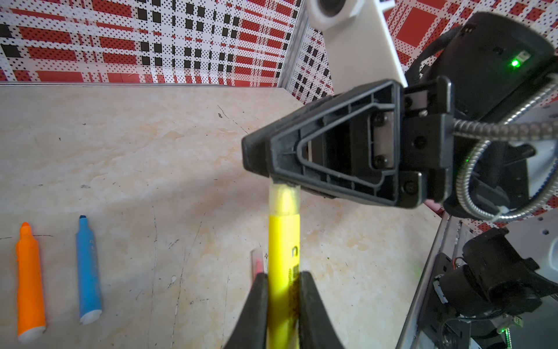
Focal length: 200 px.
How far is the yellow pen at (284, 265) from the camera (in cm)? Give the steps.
Real size ≈ 1.4 cm
Edge pixels: (268, 265), (299, 266)
Apparent size = √((299 - 268)² + (266 - 265)²) = 31 px
Distance = focal length · real size / apparent size = 200 · 1.4 / 31 = 9.0 cm
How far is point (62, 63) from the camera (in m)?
0.432
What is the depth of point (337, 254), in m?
0.347
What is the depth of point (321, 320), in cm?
6.6
